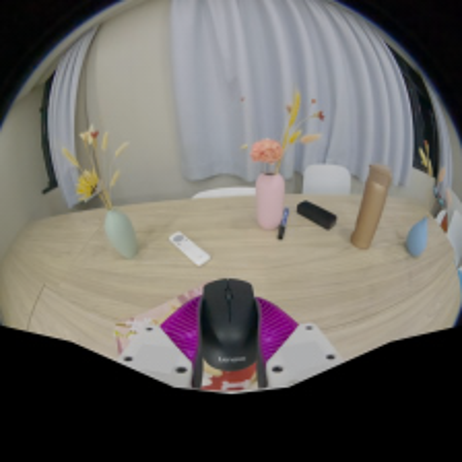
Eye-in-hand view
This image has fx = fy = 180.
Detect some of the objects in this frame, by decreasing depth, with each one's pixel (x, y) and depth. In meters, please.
- white chair: [331, 180], 0.925 m
- white chair: [219, 192], 0.730 m
- white remote control: [186, 246], 0.432 m
- pink vase: [269, 186], 0.396 m
- blue vase: [120, 234], 0.357 m
- orange flower: [269, 151], 0.320 m
- yellow flower: [306, 139], 0.303 m
- yellow flower: [87, 182], 0.287 m
- brown bottle: [376, 188], 0.284 m

